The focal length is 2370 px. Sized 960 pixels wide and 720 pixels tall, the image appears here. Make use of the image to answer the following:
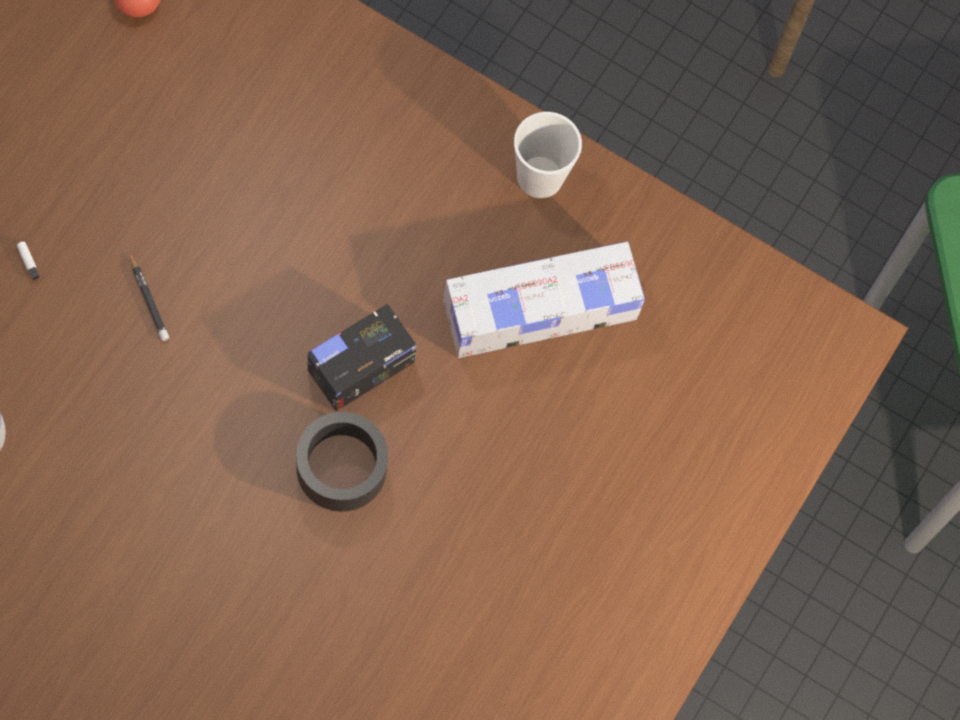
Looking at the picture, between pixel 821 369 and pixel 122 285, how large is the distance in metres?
0.800

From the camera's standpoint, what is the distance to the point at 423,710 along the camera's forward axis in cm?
254.5

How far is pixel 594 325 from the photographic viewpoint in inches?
105.93

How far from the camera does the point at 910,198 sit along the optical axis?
3776 millimetres

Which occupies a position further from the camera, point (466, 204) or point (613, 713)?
point (466, 204)

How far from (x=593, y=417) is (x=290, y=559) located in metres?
0.376

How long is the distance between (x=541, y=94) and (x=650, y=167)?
0.211 metres

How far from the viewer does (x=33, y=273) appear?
2.668 meters

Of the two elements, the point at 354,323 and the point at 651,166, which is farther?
the point at 651,166

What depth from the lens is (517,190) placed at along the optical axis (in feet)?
9.032

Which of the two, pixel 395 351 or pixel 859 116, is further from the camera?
pixel 859 116

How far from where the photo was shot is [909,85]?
384.3cm

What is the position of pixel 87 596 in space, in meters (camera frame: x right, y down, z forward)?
(-0.424, 0.255, 2.560)

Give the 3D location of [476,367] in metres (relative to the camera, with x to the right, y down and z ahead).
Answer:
(-0.004, 0.008, 2.677)

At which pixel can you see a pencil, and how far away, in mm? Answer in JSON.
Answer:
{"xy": [149, 300], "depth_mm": 2668}

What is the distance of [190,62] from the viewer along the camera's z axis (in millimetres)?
2778

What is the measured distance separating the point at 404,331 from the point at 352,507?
202 millimetres

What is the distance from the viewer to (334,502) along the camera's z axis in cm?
257.8
